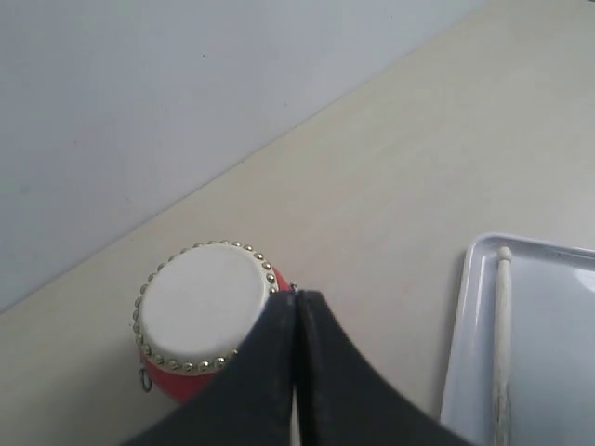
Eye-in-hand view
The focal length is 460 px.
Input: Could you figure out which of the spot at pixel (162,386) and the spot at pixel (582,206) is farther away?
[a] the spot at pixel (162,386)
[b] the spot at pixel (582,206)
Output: b
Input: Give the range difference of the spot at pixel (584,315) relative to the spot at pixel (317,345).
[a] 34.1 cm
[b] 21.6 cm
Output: a
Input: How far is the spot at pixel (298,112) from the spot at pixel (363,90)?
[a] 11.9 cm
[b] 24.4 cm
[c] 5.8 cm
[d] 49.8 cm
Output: a
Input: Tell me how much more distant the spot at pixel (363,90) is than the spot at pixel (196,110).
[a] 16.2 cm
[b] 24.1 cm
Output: a
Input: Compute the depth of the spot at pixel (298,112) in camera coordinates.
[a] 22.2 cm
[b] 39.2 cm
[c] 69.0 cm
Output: c
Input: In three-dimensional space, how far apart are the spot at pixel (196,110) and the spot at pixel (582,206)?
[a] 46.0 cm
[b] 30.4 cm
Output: a
